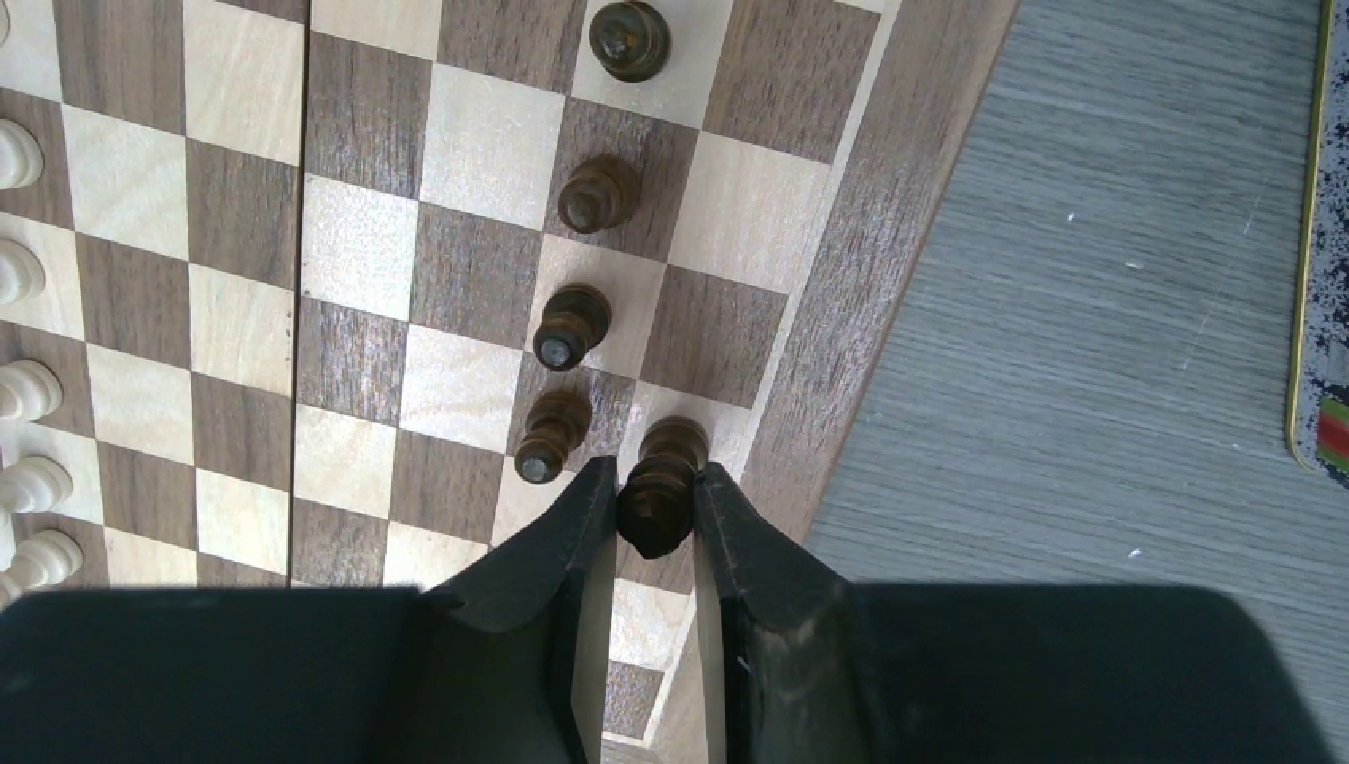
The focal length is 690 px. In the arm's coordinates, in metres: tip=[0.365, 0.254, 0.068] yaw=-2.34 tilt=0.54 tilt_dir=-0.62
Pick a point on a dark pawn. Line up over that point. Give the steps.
Dark pawn: pixel (559, 414)
Going straight down, the gripper lands at: (661, 433)
Gap right in the image ≈ -0.026 m
Gap up in the image ≈ 0.004 m
Image right, in the arm's axes = (cos(yaw), sin(yaw)) = (cos(-2.34), sin(-2.34)) = (-0.696, -0.718)
Image up, in the arm's axes = (-sin(yaw), cos(yaw)) = (0.718, -0.696)
Move = gap right * image right + gap up * image up = -0.026 * (-0.696, -0.718) + 0.004 * (0.718, -0.696) = (0.021, 0.016) m
New position = tip + move = (0.365, 0.254) + (0.021, 0.016) = (0.386, 0.270) m
Distance to move = sqrt(0.021^2 + 0.016^2) = 0.026 m
Lined up to begin with (within 0.02 m)? 0.026 >= 0.02, so no
